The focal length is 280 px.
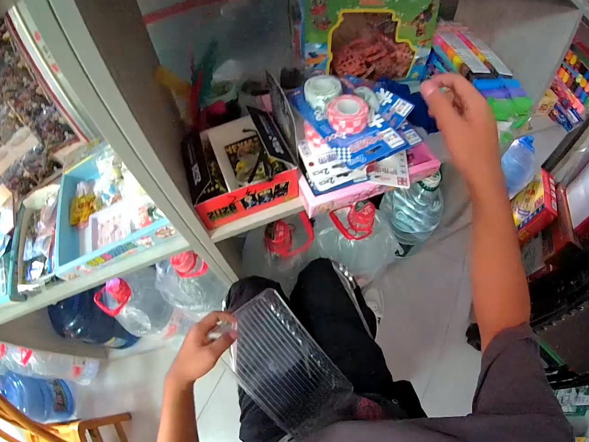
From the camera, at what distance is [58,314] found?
0.585 meters

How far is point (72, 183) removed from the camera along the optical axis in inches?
16.49

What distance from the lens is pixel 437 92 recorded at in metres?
0.248

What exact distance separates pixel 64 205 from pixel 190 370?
0.378 m

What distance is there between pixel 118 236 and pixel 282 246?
429 millimetres

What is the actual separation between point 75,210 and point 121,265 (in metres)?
0.165

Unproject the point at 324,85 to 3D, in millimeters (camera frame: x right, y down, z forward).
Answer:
(42, -180, 336)

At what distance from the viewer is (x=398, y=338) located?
40.19 inches

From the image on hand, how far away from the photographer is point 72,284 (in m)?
0.362

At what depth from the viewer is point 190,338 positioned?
380 mm

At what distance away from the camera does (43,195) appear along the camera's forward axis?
0.383 meters

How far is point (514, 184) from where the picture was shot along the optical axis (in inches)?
38.26

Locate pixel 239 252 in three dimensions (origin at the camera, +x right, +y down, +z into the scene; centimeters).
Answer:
(-16.7, 9.6, 82.7)

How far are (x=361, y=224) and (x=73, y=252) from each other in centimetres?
68.0

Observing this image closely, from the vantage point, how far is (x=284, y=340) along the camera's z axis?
0.506 meters

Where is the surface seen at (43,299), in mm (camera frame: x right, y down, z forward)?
(-450, 135, 329)
